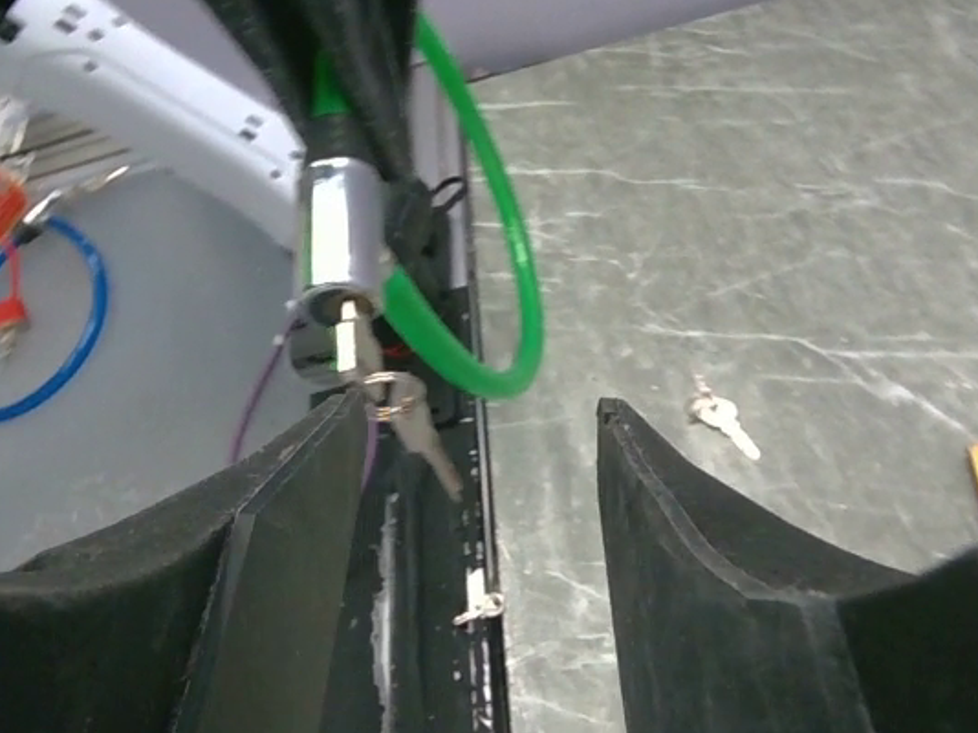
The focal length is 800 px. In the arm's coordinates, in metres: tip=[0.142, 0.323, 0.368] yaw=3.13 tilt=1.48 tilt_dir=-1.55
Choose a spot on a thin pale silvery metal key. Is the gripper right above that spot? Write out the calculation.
Thin pale silvery metal key: at (711, 409)
Where the gripper would land: (672, 708)
Offset right in the picture ≈ 0.045 m
Offset up in the picture ≈ 0.175 m
Picture right, in the arm's axes = (cos(yaw), sin(yaw)) = (cos(3.13), sin(3.13)) = (-1.000, 0.012)
Picture up, in the arm's axes = (-sin(yaw), cos(yaw)) = (-0.012, -1.000)
Move = offset right · picture right + offset up · picture up = 0.045 · (-1.000, 0.012) + 0.175 · (-0.012, -1.000) = (-0.047, -0.174) m
Target = tip + move = (0.142, 0.323) + (-0.047, -0.174) = (0.095, 0.149) m
Length of the move = √((-0.047)² + (-0.174)²) = 0.180 m
Lined up (within 0.02 m)? 0.180 ≥ 0.02, so no
